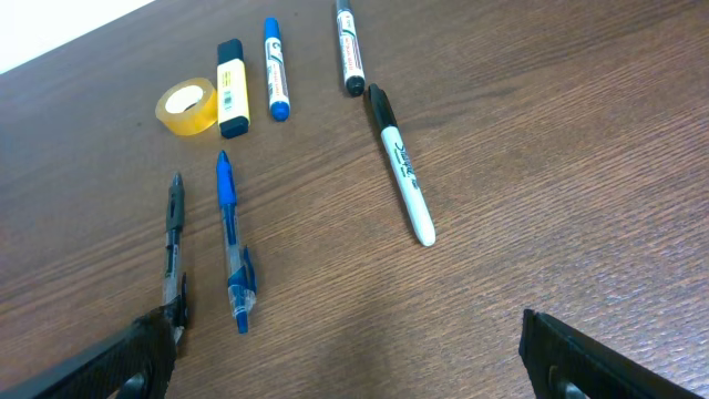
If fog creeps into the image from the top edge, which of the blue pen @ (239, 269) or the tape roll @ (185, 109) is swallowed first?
The tape roll

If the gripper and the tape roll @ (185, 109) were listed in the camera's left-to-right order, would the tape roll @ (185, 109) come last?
No

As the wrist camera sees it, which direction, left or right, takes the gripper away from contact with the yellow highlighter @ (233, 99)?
Right

